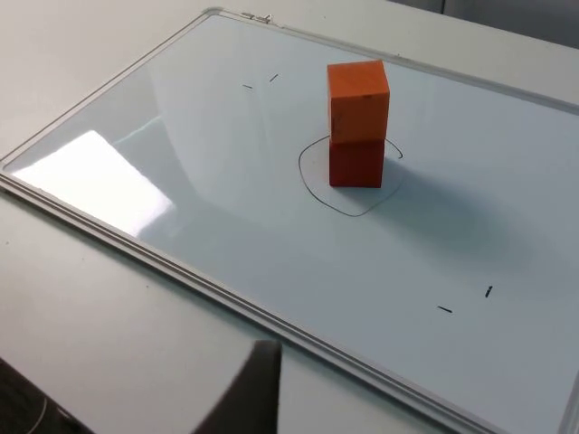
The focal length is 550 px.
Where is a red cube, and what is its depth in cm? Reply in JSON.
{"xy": [356, 162], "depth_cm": 50.5}
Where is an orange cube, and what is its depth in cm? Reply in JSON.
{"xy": [358, 90], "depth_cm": 45.8}
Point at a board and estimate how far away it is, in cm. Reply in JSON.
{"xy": [437, 276], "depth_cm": 45.9}
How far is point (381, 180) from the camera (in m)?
0.529
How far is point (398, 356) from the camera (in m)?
0.413
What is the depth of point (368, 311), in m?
0.440
